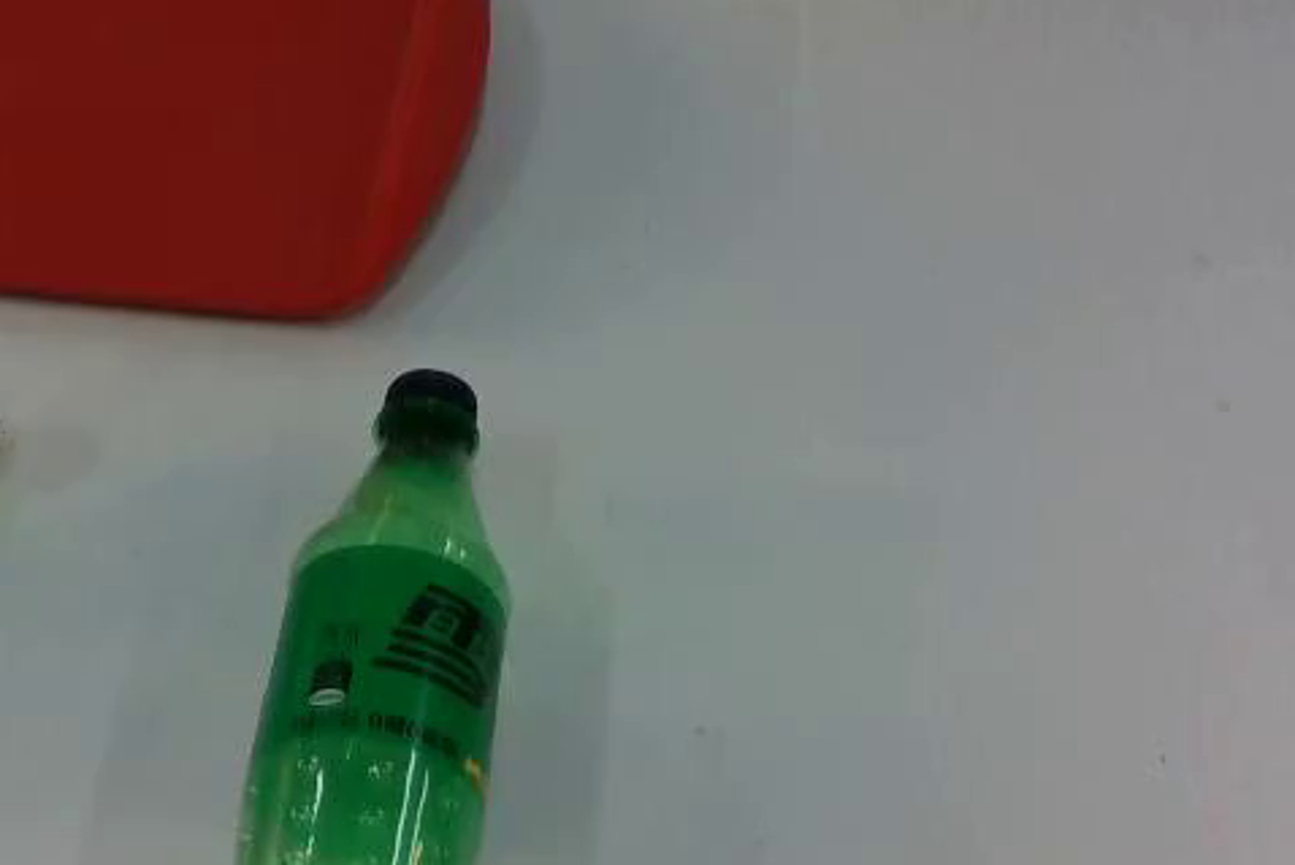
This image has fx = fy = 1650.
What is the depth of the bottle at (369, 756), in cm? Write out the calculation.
True size ≈ 5.8 cm
Edges: (255, 744), (489, 769)
Apparent size = √((489 − 255)² + (769 − 744)²) = 235 px
Depth = focal length × true size ÷ apparent size = 1650 × 5.8 ÷ 235 = 40.7 cm
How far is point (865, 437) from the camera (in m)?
0.533
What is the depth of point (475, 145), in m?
0.636
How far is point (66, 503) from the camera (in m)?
0.519
